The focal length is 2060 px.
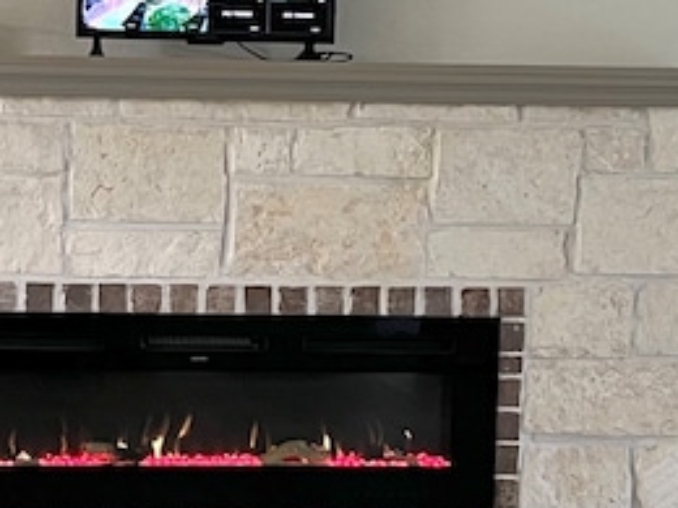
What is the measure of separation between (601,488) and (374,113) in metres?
0.90

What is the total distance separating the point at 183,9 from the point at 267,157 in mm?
340

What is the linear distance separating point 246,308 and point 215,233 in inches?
6.4

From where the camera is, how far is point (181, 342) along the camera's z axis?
4.08 m

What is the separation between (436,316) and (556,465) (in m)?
0.39

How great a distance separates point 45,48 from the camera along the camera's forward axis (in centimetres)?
419

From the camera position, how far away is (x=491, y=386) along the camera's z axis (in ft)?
13.8

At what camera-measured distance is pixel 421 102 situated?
4.09m

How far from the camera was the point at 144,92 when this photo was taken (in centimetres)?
398

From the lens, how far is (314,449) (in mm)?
4201

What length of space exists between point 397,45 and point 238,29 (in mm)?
394

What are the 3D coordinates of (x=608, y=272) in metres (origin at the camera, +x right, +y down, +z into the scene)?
(0.54, 0.04, 4.20)

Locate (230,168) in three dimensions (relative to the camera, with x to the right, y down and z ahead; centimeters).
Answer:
(-21, -17, 404)

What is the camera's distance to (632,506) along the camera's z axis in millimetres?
4241

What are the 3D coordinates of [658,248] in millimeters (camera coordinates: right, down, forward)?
(645, -10, 4218)

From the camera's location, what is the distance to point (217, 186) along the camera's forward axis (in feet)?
13.2

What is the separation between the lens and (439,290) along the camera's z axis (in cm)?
414

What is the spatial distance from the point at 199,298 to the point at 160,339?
0.12 m
